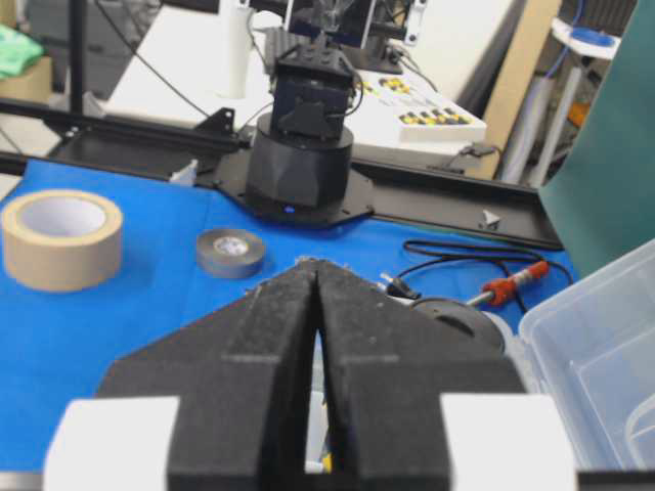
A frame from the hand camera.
| z offset the surface at (300, 68) from the surface at (216, 444) | 0.610 m |
| z offset the surface at (263, 301) from the surface at (426, 390) | 0.037 m |
| z offset the surface at (348, 323) from the surface at (164, 378) | 0.021 m |
